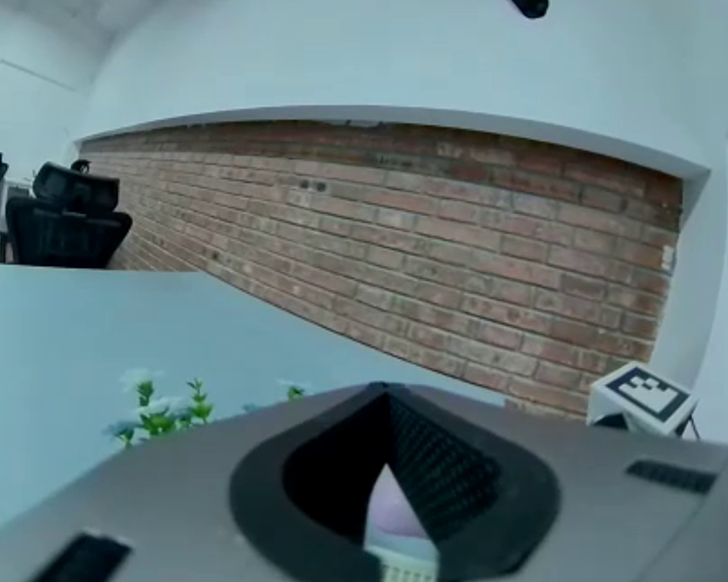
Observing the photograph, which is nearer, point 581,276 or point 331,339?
point 581,276

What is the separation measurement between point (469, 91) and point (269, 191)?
0.75m

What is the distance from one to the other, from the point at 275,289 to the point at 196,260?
50.5 centimetres

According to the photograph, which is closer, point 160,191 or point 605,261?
point 605,261

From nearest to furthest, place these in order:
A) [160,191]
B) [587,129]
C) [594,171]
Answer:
[587,129]
[594,171]
[160,191]

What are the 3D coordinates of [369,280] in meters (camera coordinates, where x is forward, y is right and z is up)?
(0.801, 0.015, 0.031)

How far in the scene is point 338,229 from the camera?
2.745 feet

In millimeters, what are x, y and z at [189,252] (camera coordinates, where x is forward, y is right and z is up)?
(1182, -822, 158)

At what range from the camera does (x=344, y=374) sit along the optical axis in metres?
0.62

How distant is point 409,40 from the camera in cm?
55.9

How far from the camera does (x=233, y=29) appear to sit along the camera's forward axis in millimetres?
873

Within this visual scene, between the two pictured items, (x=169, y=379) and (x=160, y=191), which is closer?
(x=169, y=379)

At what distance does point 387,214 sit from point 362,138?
10.83 inches

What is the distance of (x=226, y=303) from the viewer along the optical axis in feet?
2.82

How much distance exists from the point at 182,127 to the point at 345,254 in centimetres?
132.6

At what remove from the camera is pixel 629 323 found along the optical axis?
51.3 cm

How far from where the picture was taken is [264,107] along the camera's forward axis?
0.79 meters

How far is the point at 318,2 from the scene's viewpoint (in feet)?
2.22

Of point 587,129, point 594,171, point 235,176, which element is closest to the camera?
point 587,129

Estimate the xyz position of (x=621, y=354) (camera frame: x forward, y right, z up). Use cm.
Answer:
(52.4, 63.8, -18.6)

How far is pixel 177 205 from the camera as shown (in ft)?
4.06

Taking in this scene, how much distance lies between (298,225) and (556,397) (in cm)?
92.5

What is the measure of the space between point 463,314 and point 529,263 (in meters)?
0.21
